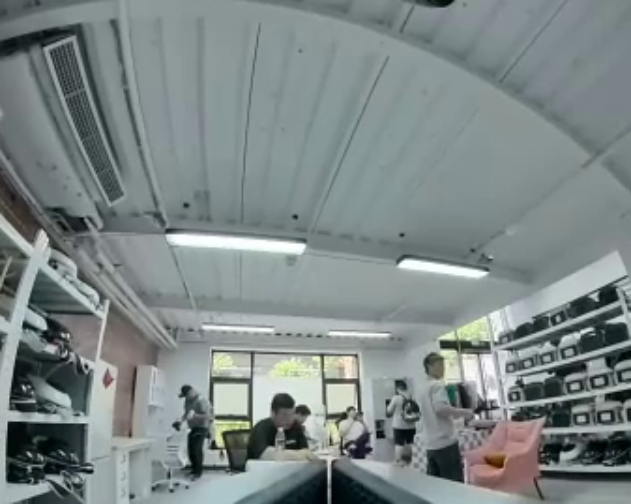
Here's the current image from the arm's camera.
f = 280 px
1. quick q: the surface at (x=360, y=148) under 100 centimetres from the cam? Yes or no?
No
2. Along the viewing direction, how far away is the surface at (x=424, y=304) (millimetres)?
About 4489 millimetres
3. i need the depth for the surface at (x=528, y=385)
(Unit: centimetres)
About 284.0 centimetres
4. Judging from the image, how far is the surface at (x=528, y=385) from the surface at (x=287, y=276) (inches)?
About 137.6 inches
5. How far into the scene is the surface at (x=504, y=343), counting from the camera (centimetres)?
About 345.1 centimetres
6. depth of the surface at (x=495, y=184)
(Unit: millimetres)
About 2291 millimetres
